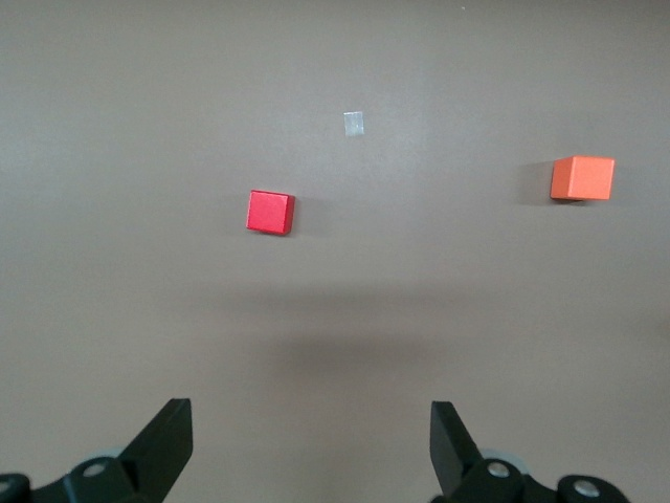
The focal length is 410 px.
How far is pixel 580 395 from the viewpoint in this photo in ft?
1.84

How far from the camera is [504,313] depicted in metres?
0.55

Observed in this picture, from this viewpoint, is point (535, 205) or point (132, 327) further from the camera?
point (132, 327)

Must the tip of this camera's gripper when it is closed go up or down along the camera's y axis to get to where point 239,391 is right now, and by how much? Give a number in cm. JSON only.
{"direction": "down", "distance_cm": 13.2}

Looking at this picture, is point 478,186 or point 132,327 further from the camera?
point 132,327

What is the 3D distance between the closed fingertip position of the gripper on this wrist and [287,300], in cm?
40.4

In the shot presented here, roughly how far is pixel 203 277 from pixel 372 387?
28.2 cm

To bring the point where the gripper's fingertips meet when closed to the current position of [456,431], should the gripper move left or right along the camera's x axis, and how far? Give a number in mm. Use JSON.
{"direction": "right", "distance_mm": 47}

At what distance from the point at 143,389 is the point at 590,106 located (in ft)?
2.38

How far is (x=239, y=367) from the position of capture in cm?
57.8

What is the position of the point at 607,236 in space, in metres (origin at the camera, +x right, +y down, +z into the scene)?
(0.358, -0.026, 0.534)

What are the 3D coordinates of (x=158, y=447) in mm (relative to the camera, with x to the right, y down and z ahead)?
(-55, 58, 123)

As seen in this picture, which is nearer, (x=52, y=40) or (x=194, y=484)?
(x=52, y=40)

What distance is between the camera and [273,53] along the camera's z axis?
0.53m

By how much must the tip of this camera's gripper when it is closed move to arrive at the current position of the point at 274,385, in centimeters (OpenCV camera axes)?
(-8.0, 12.2, 41.4)

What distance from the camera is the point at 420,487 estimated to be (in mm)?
587

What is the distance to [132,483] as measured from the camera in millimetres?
110

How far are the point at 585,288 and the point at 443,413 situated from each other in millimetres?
504

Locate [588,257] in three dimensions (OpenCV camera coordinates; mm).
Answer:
(335, 2, 539)

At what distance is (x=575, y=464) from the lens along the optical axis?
0.57 meters

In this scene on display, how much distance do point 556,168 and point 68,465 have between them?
0.82 meters

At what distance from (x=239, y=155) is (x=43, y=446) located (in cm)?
52.8

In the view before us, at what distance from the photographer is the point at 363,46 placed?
520mm

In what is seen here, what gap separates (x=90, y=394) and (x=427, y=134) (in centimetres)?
60.6

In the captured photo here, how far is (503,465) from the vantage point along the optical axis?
0.10 m
